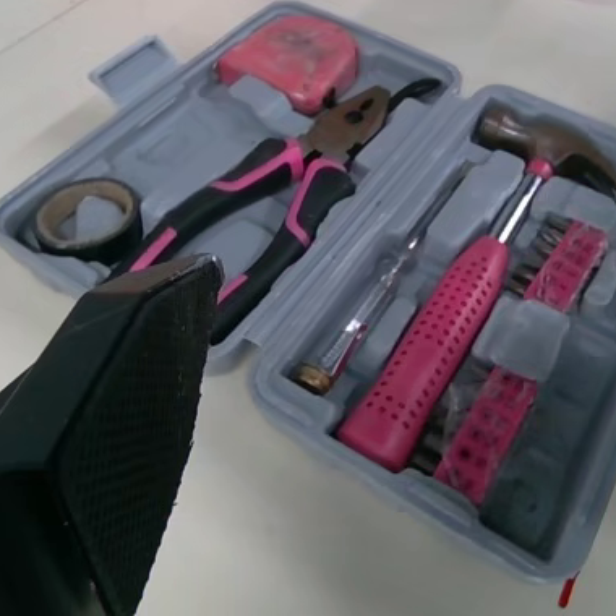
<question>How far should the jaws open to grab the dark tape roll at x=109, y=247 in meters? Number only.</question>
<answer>0.045</answer>
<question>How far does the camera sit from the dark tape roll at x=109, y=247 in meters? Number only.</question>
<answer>0.255</answer>
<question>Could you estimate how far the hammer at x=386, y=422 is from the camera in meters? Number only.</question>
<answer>0.213</answer>
